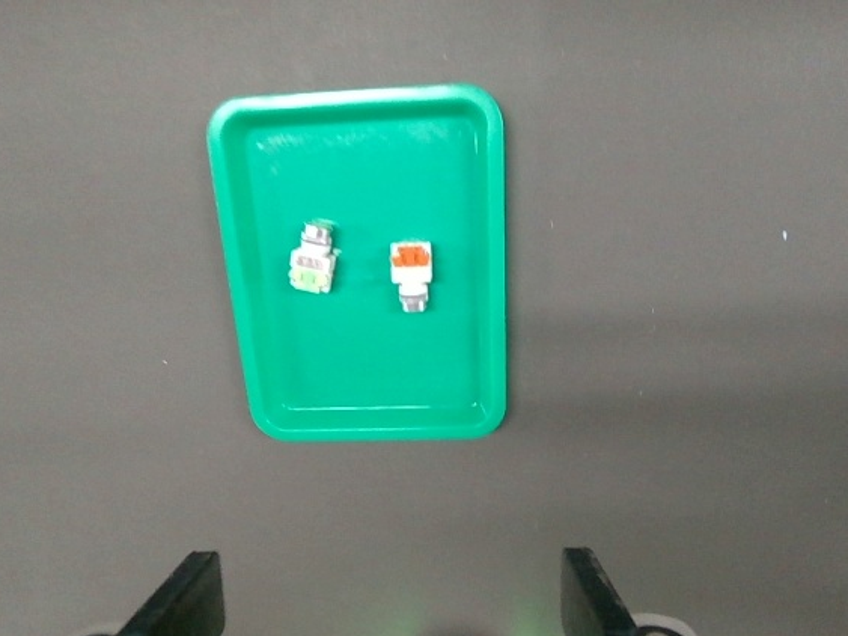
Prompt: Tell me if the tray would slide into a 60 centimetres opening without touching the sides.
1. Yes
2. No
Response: 1

